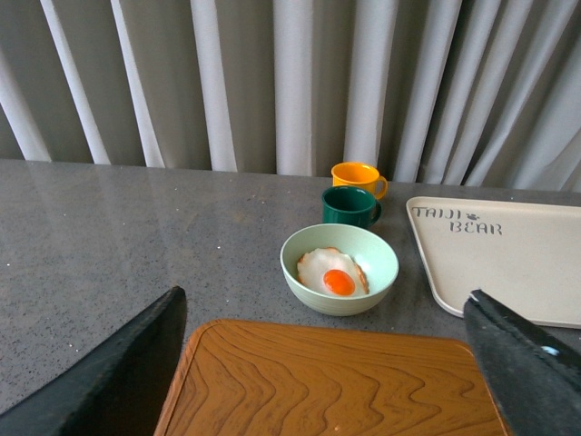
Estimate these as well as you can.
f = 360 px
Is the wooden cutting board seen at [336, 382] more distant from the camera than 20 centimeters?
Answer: Yep
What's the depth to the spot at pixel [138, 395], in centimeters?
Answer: About 7.6 centimeters
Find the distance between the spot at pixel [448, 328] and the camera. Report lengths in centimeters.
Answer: About 38.6 centimeters
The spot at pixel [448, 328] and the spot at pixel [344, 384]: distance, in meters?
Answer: About 0.145 meters
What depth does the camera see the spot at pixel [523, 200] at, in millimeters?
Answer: About 628 millimeters
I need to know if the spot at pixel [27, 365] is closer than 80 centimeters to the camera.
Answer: Yep
